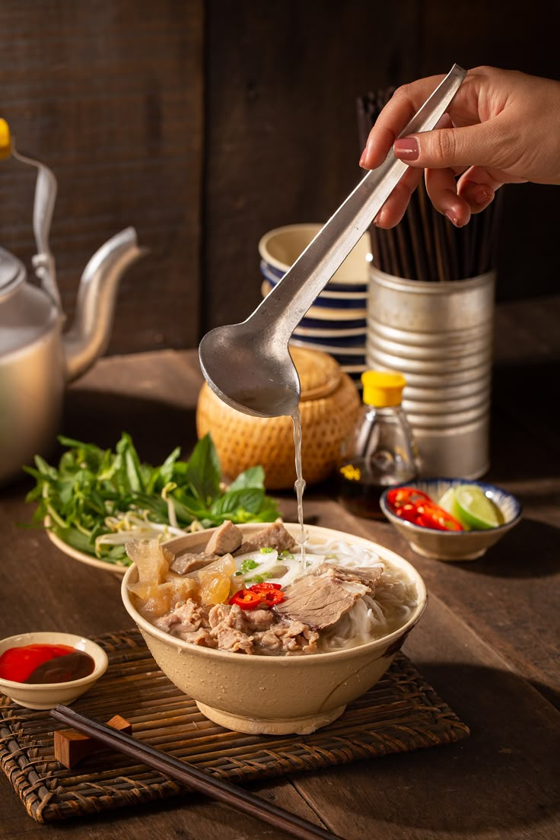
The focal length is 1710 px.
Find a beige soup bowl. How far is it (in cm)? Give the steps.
Pixel: (275, 677)
Edges: (161, 669), (398, 649)
Span in pixels = sqrt((398 - 161)^2 + (669 - 649)^2) = 238 px
Actual span: about 13.9 cm
Depth = focal length * actual span / span in pixels = 1710 * 13.9 / 238 = 99.9 cm
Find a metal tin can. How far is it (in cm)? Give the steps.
Pixel: (438, 364)
Edges: (418, 281), (465, 476)
Span in pixels = sqrt((465 - 418)^2 + (476 - 281)^2) = 201 px
Actual span: about 16.4 cm
Depth = focal length * actual span / span in pixels = 1710 * 16.4 / 201 = 139.5 cm
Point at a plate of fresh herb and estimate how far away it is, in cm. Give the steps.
Pixel: (137, 497)
Edges: (29, 500), (265, 492)
Span in pixels = sqrt((265 - 29)^2 + (500 - 492)^2) = 236 px
Actual span: about 18.2 cm
Depth = focal length * actual span / span in pixels = 1710 * 18.2 / 236 = 131.9 cm
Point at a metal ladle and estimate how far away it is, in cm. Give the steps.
Pixel: (277, 316)
Edges: (224, 402), (459, 66)
Span in pixels = sqrt((459 - 224)^2 + (402 - 66)^2) = 410 px
Actual span: about 24.7 cm
Depth = focal length * actual span / span in pixels = 1710 * 24.7 / 410 = 103.0 cm
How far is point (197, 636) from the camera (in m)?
0.997
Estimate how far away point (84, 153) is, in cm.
167.5
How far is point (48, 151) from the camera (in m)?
1.655
